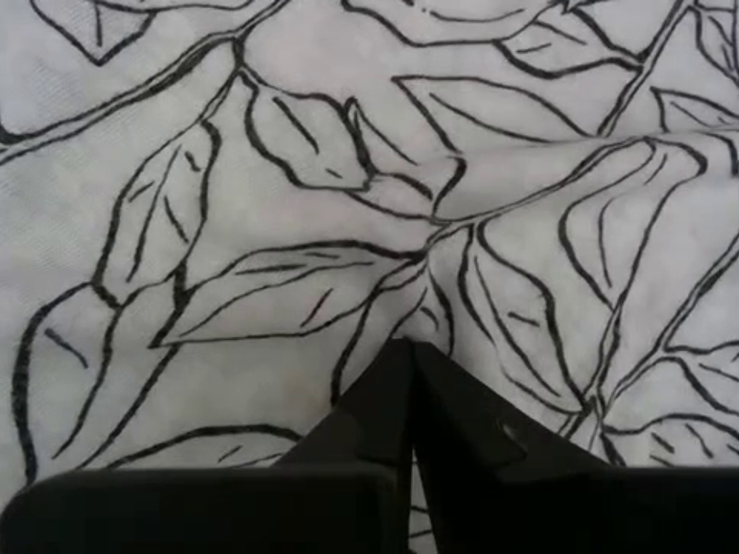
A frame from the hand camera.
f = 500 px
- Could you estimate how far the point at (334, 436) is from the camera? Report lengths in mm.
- 66 mm
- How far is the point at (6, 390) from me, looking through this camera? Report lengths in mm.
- 91 mm
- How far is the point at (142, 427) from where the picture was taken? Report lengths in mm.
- 96 mm
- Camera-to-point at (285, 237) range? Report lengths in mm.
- 102 mm
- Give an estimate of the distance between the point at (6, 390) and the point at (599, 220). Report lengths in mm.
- 126 mm
